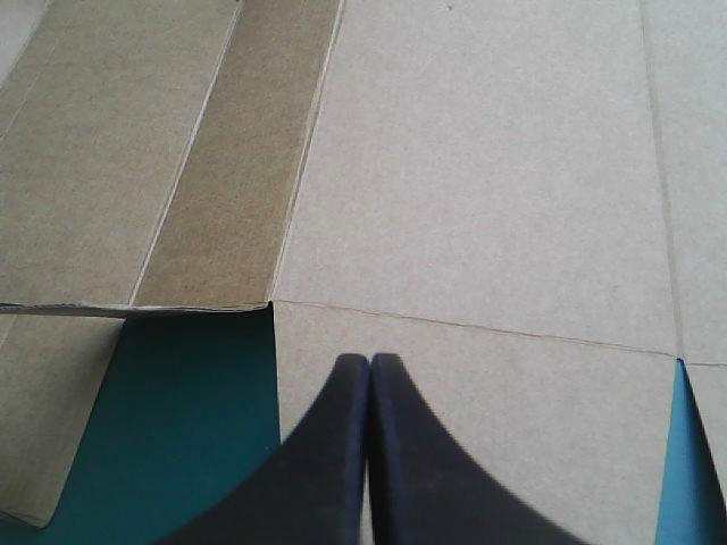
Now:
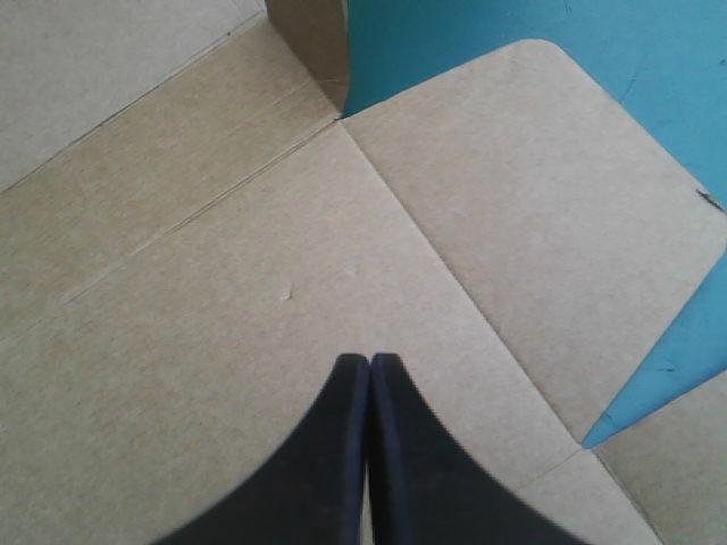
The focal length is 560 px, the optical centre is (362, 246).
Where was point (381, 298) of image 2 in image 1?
hidden
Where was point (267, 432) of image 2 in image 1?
hidden
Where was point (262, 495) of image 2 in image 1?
on the gripper
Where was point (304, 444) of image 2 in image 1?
on the gripper
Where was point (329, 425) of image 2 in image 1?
on the gripper
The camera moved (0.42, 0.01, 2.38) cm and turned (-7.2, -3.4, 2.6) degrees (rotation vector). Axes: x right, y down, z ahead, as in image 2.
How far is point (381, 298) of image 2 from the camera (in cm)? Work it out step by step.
In image 1: hidden, so can't triangulate
Depth: about 24.1 cm
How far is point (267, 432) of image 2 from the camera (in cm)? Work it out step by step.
In image 1: hidden, so can't triangulate
Depth: about 22.7 cm
